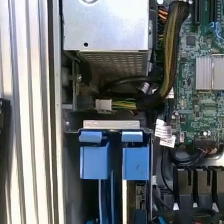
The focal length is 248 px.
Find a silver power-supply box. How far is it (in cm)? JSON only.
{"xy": [106, 25], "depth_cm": 17.9}
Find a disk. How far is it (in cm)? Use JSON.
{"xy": [135, 164], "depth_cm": 19.8}
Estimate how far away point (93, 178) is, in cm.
19.9
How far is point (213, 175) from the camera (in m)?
0.270
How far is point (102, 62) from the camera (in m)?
0.216
